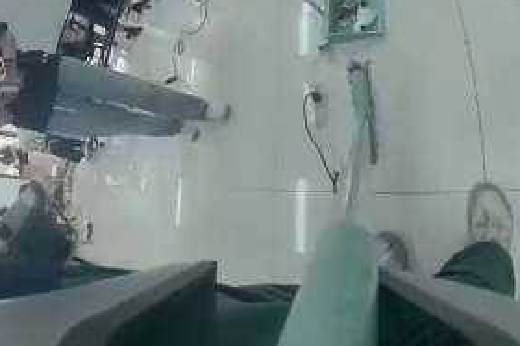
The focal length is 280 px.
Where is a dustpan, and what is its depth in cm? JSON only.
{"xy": [356, 10], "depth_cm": 105.6}
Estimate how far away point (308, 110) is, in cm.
113.4
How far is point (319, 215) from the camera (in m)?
1.05
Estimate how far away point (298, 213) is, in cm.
111.8
